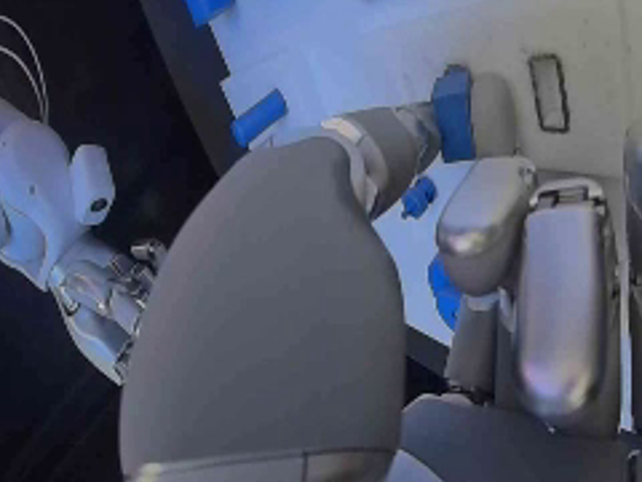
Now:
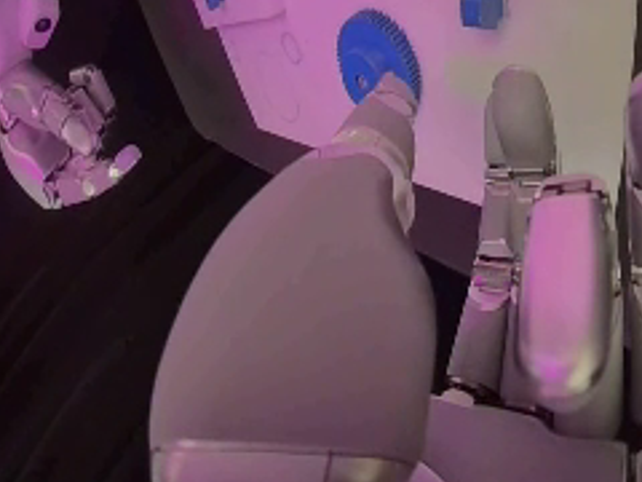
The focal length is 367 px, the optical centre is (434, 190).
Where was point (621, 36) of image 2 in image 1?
out of view
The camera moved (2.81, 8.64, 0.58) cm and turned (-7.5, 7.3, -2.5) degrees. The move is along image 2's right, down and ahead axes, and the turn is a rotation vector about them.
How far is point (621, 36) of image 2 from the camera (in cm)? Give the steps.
Match in image 1: out of view, so can't triangulate
Depth ~ 13.4 cm
